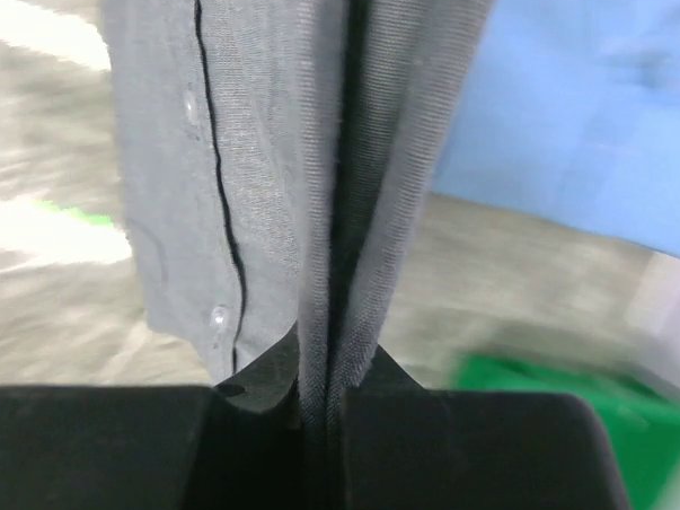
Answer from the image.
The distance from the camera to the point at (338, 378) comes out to 8.1 cm.
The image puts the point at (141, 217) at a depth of 28.0 cm.
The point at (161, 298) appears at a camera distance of 29.9 cm.
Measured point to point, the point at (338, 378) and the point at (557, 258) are 34.4 cm apart.
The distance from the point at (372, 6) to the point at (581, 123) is 27.9 cm.
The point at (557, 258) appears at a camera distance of 37.1 cm.
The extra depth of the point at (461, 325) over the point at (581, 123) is 6.9 cm.
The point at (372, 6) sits 8.0 cm from the camera.
